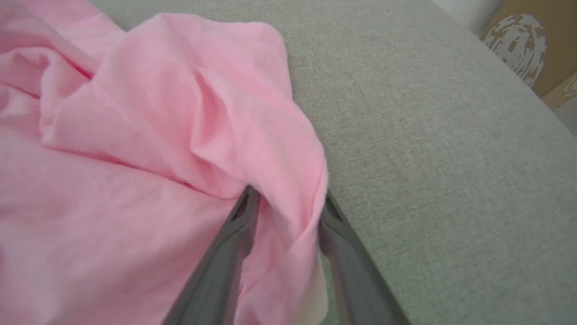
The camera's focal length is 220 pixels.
[request] Can you tell how far the spot at pixel (397, 200) is from the camera?
[reply] Approximately 12 centimeters
[request] Can you tell how far the spot at pixel (345, 13) is from the camera?
[reply] Approximately 25 centimeters
[request] Can you tell how far the spot at pixel (305, 101) is from the camera?
[reply] Approximately 17 centimeters
